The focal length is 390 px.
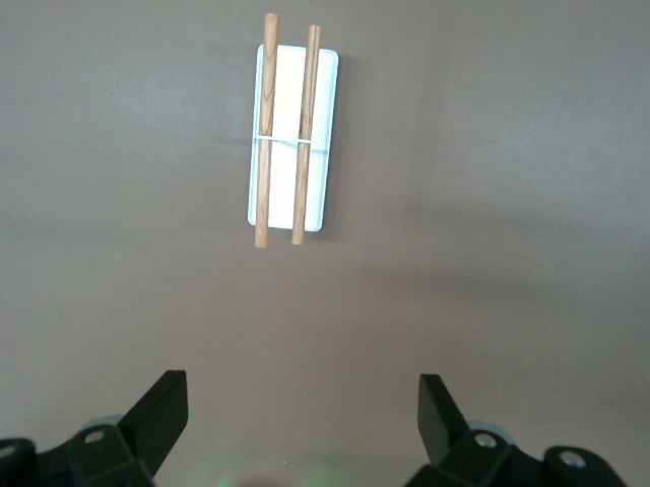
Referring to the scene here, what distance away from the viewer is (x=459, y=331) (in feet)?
1.955

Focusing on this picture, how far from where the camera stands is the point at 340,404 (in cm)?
62.9

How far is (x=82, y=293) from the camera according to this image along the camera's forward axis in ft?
1.946

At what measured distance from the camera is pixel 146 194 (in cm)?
55.8

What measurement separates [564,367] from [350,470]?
0.381 metres

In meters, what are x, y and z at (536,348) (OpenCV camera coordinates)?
(0.320, 0.154, 0.599)

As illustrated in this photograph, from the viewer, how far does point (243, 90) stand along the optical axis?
1.721ft

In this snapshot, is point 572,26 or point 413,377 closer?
point 572,26

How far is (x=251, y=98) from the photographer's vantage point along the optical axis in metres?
0.527

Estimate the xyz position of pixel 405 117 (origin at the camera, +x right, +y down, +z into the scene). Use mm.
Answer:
(104, -176, 528)

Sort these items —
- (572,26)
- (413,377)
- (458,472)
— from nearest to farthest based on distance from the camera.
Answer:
(458,472) → (572,26) → (413,377)

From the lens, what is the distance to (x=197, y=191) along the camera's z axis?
55.6cm

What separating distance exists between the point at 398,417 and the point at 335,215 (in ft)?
1.125

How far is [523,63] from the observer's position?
20.10 inches

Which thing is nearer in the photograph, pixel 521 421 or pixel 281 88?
pixel 281 88

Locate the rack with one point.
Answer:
[289, 135]

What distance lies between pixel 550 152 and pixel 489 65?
0.146 meters

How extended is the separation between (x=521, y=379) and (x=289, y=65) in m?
0.576
